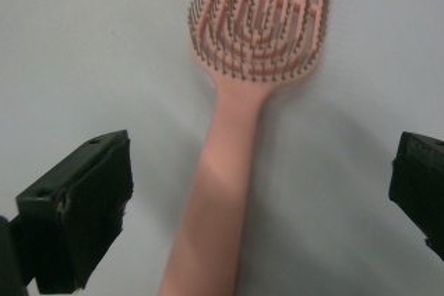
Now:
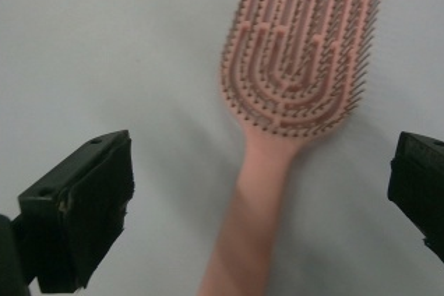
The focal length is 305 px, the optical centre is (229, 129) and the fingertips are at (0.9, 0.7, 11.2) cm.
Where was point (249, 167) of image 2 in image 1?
[220, 112]
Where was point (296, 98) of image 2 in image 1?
[264, 49]
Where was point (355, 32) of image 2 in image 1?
out of view
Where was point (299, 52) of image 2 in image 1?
[265, 11]
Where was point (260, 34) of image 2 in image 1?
out of view
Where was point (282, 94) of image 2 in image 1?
[250, 46]
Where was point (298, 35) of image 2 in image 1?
out of view
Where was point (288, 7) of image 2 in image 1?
out of view
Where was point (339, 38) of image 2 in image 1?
out of view
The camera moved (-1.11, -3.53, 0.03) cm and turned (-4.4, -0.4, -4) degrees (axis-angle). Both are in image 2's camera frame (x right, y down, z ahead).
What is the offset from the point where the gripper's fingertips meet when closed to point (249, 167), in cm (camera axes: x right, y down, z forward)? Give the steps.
Same point in image 1: (220, 112)
Lens distortion: small
Corrected for the turn = (220, 112) rotated by (4.4, 0.4, 4) degrees = (224, 88)
Shift in y = 88 - 167 = -79 px
Pixels from centre = 88 - 129 = -41 px
Depth = (focal length * move down - pixels from centre * move ahead) / shift = (305 * (-3.53) - (-41) * 0.03) / (-79) = (-1076.65 - (-1.23)) / (-79) = -1075.42 / (-79) = 13.6 cm
Right of the camera = (x - centre x) * depth / focal length = (249 - 229) * 13.6 / 305 = 0.9 cm
Down from the camera = (y - centre y) * depth / focal length = (167 - 129) * 13.6 / 305 = 1.7 cm
From the fingertips = (right, down, depth) - fingertips = (0.9, 1.7, 13.6) - (0.9, 0.7, 11.2) = (0.0, 1.0, 2.4) cm
Would closing now pinch that exact spot? no
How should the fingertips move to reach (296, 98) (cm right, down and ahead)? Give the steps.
Same point in image 1: (264, 49)
Lens distortion: small
Corrected for the turn = (264, 49) rotated by (4.4, 0.4, 4) degrees = (273, 26)
Shift in y = 26 - 98 = -72 px
Pixels from centre = 26 - 129 = -103 px
Depth = (focal length * move down - pixels from centre * move ahead) / shift = (305 * (-3.53) - (-103) * 0.03) / (-72) = (-1076.65 - (-3.09)) / (-72) = -1073.56 / (-72) = 14.9 cm
Right of the camera = (x - centre x) * depth / focal length = (296 - 229) * 14.9 / 305 = 3.3 cm
Down from the camera = (y - centre y) * depth / focal length = (98 - 129) * 14.9 / 305 = -1.5 cm
From the fingertips = (right, down, depth) - fingertips = (3.3, -1.5, 14.9) - (0.9, 0.7, 11.2) = (2.4, -2.2, 3.7) cm
Would closing now pinch that exact spot? no
